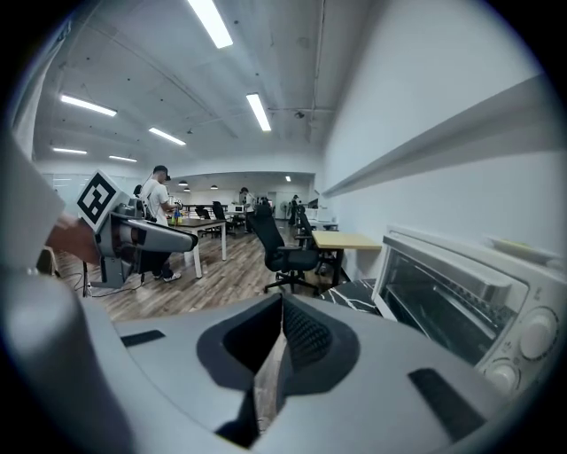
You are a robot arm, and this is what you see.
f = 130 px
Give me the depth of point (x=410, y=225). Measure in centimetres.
75 cm
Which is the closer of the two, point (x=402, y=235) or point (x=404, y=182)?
point (x=402, y=235)
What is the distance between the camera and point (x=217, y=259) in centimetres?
236 cm
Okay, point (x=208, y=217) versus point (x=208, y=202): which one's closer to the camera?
point (x=208, y=217)
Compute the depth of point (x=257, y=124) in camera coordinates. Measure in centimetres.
300 cm
